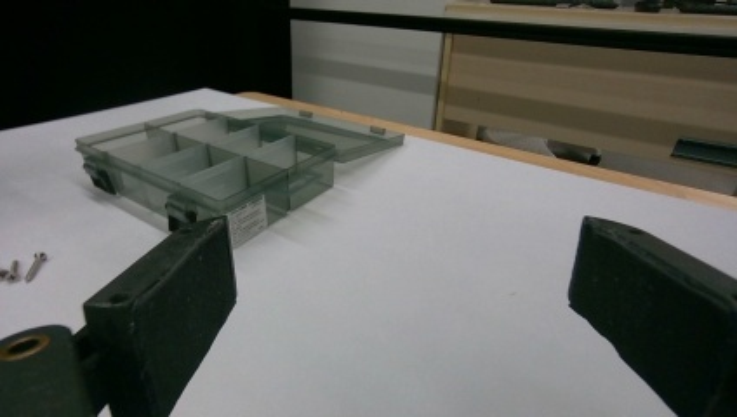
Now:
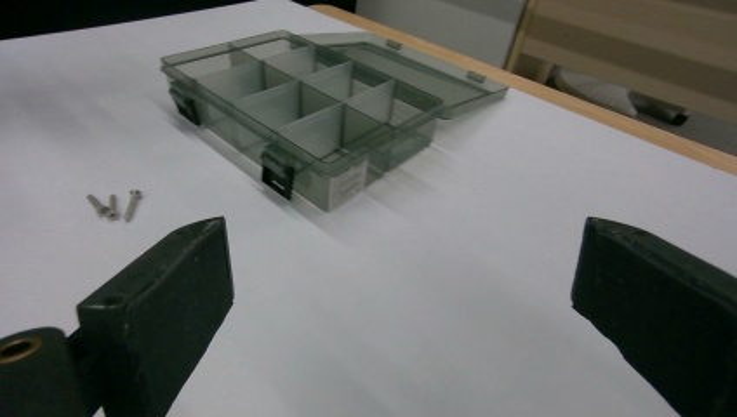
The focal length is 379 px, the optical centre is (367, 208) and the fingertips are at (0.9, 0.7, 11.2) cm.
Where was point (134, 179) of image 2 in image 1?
[40, 245]
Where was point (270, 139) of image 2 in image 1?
[173, 191]
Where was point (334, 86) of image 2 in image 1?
[242, 147]
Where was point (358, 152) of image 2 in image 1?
[254, 190]
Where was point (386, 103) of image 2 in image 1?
[290, 156]
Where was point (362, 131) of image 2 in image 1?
[264, 177]
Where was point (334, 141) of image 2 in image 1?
[240, 189]
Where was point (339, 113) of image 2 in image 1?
[242, 165]
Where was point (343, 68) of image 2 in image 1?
[250, 132]
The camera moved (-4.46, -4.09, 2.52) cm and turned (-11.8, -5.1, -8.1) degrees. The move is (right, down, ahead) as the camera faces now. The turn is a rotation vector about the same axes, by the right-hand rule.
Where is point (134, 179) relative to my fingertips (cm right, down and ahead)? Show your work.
In image 1: (40, 245)
Lens distortion: small
With the camera's turn undone = (40, 245) rotated by (11.8, 5.1, 8.1) degrees = (95, 125)
Parallax in y = 125 - 179 = -54 px
Pixels from centre = 125 - 208 = -83 px
Depth = (focal length × move down - pixels from centre × move ahead) / parallax = (379 × (-4.09) - (-83) × 2.52) / (-54) = (-1550.11 - (-209.16)) / (-54) = -1340.95 / (-54) = 24.8 cm
Right of the camera ≈ -15.4 cm
Down from the camera ≈ -1.9 cm
Offset = (right, down, depth) - fingertips = (-15.4, -1.9, 24.8) - (0.9, 0.7, 11.2) = (-16.3, -2.6, 13.6) cm
Between the fingers? no
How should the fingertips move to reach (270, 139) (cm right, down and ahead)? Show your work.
In image 1: (173, 191)
Lens distortion: small
With the camera's turn undone = (173, 191) rotated by (11.8, 5.1, 8.1) degrees = (217, 88)
Parallax in x = 217 - 270 = -53 px
Pixels from centre = 217 - 367 = -150 px
Depth = (focal length × move right - pixels from centre × move ahead) / parallax = (379 × (-4.46) - (-150) × 2.52) / (-53) = (-1690.34 - (-378)) / (-53) = -1312.34 / (-53) = 24.8 cm
Right of the camera = (x - centre x) × depth / focal length = (270 - 367) × 24.8 / 379 = -6.3 cm
Down from the camera = (y - centre y) × depth / focal length = (139 - 208) × 24.8 / 379 = -4.5 cm
Offset = (right, down, depth) - fingertips = (-6.3, -4.5, 24.8) - (0.9, 0.7, 11.2) = (-7.2, -5.2, 13.6) cm
Between the fingers? no
